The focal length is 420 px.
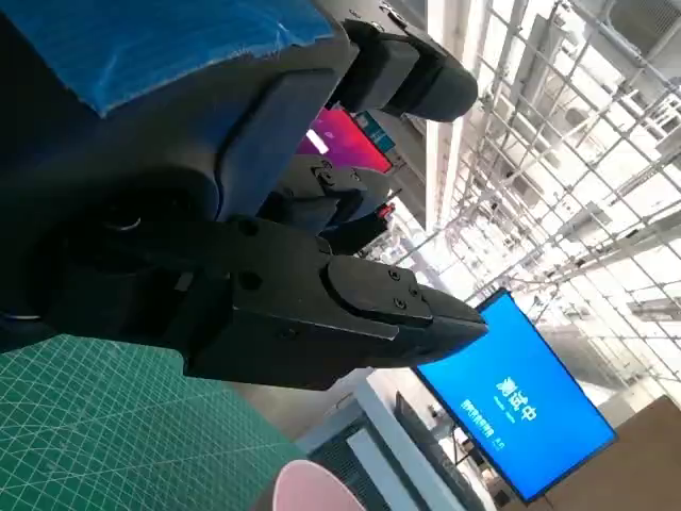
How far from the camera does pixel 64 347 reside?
31.3 cm

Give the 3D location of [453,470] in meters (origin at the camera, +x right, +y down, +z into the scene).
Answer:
(0.316, 0.583, 1.141)

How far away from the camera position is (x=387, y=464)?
40.81 inches

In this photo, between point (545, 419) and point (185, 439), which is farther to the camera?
point (545, 419)

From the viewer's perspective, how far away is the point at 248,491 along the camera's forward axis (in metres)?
0.40

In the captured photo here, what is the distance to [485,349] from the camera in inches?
44.31

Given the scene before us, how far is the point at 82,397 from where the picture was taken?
298 mm

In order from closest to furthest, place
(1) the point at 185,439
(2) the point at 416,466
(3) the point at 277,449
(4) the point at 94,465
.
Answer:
(4) the point at 94,465
(1) the point at 185,439
(3) the point at 277,449
(2) the point at 416,466

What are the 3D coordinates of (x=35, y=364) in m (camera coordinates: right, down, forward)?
(-0.206, 0.072, 0.281)

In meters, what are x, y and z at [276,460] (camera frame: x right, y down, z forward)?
(-0.074, 0.239, 0.491)

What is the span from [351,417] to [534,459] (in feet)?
1.74

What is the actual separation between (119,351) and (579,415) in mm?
1224

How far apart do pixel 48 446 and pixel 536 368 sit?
3.830 feet

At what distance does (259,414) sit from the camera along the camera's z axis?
1.749ft

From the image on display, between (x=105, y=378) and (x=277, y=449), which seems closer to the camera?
(x=105, y=378)

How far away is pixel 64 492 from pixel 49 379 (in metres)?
0.08

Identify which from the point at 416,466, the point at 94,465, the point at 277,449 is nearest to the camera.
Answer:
the point at 94,465

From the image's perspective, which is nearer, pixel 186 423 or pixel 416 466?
pixel 186 423

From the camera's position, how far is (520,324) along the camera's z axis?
1.13 m

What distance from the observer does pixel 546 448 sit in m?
1.16

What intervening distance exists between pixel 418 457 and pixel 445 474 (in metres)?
0.13

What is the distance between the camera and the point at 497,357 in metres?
1.13

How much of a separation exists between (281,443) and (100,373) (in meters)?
0.28
